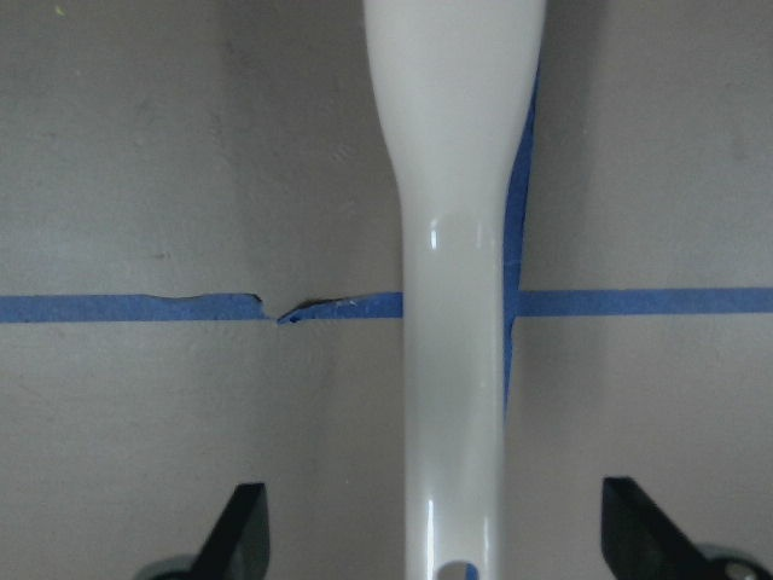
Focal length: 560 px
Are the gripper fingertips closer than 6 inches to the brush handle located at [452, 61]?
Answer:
Yes.
